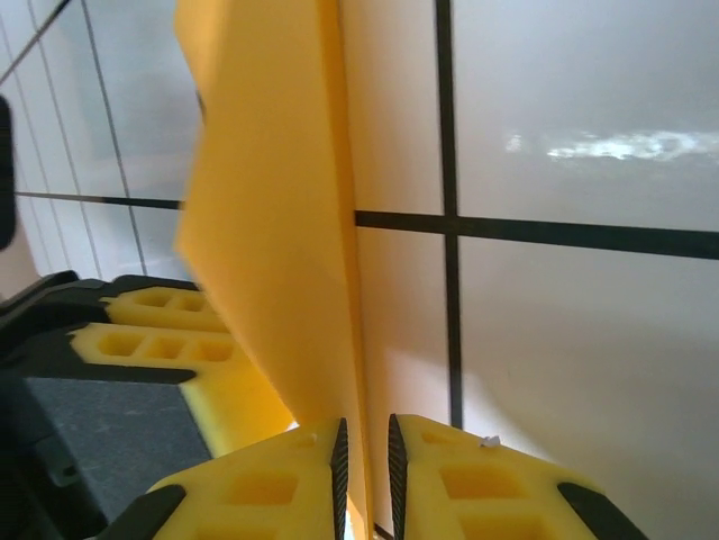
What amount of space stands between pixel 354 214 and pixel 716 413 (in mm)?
79

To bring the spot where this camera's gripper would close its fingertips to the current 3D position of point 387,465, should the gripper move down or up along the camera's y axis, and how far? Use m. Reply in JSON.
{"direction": "down", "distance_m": 0.021}

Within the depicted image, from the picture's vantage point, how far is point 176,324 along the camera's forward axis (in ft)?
0.432

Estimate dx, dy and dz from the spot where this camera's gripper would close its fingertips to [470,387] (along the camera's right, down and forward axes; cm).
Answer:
(2.3, -0.9, 0.6)

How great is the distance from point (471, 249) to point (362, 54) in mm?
49

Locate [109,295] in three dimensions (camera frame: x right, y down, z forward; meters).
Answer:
(-0.078, 0.006, 0.138)

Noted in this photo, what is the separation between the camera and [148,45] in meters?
0.168

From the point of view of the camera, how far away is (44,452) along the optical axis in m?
0.111

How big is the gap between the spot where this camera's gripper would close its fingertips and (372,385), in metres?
0.032

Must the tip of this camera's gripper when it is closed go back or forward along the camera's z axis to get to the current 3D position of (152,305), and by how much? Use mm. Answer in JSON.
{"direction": "forward", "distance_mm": 48}

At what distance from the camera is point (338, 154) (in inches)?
3.88

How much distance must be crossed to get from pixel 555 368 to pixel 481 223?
3.1 cm

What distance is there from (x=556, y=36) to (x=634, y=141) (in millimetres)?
20

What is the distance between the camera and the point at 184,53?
0.144 meters

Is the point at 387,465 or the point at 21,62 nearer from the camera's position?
the point at 387,465

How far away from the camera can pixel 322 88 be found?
91mm

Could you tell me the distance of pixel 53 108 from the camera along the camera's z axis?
0.958ft

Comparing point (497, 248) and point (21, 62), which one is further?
point (21, 62)

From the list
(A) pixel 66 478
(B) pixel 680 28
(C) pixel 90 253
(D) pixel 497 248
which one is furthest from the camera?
(C) pixel 90 253

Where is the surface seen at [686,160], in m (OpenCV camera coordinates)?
(0.045, -0.016, 0.061)

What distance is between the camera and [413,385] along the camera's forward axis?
0.112 metres

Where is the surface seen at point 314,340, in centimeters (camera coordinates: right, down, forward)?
(-1.0, 1.5, 10.4)

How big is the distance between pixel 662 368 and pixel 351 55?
0.086 meters

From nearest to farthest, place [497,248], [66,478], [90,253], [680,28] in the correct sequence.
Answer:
[680,28]
[497,248]
[66,478]
[90,253]

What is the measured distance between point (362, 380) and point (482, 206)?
5.9cm

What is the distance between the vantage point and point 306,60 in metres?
0.090

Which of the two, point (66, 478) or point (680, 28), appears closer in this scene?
point (680, 28)
